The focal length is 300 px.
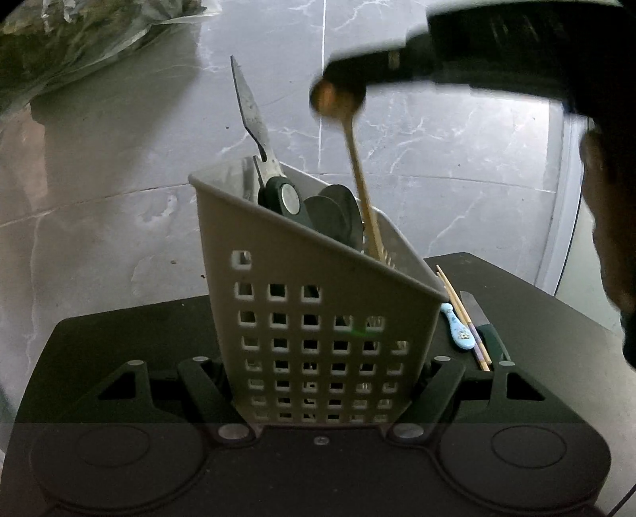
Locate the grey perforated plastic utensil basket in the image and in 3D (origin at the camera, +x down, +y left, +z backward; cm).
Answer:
(318, 318), at (1.3, 0.1, -9.0)

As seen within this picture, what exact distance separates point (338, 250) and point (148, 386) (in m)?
0.07

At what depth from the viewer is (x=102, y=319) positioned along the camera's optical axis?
29.2 cm

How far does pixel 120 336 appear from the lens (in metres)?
0.27

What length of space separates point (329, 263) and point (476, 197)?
1.756ft

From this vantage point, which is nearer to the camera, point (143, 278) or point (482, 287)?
point (143, 278)

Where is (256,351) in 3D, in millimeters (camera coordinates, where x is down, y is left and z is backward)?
(26, 22, -97)

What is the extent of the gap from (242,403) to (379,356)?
0.06 meters

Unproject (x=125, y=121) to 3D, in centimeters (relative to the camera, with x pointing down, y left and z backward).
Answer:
(-16.5, 21.1, -23.9)

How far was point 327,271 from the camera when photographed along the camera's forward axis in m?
0.08

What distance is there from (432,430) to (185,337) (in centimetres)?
27.8

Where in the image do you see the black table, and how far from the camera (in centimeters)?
(119, 338), 26.5 centimeters

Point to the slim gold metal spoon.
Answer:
[354, 159]

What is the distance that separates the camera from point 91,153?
234 mm

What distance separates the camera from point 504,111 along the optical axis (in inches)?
17.79

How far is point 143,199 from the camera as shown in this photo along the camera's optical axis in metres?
0.28

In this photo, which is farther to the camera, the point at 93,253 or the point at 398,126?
the point at 398,126

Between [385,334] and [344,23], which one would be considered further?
[344,23]

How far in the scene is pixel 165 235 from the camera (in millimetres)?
311

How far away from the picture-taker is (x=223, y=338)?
95 mm
